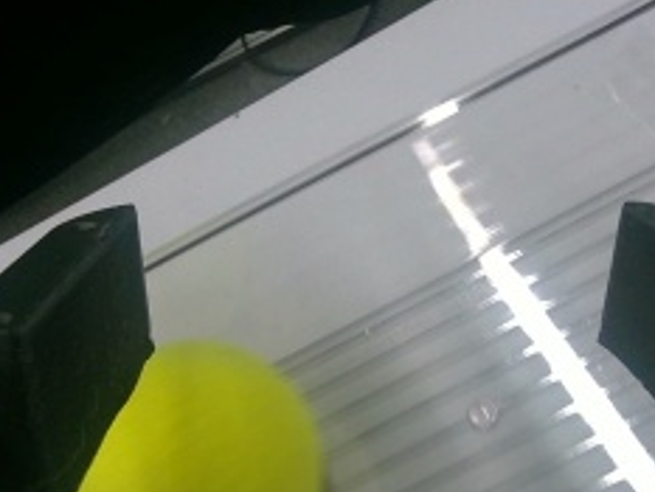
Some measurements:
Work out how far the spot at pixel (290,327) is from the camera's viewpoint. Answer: About 21.1 centimeters from the camera.
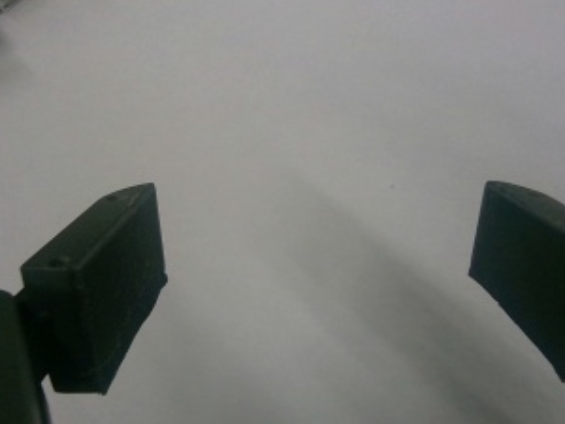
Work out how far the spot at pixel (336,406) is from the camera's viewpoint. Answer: About 12.9 centimeters from the camera.
